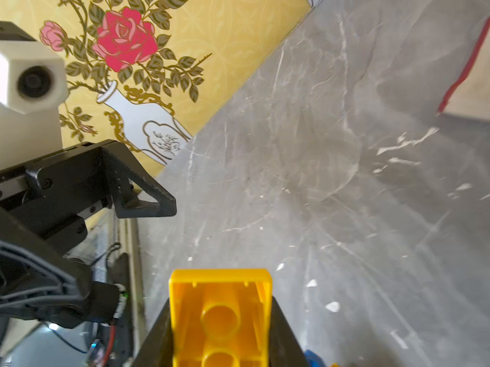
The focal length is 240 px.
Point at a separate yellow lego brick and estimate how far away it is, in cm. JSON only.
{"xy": [238, 326], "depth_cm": 7.4}
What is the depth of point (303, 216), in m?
0.32
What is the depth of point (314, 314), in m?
0.26
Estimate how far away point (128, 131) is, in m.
0.62
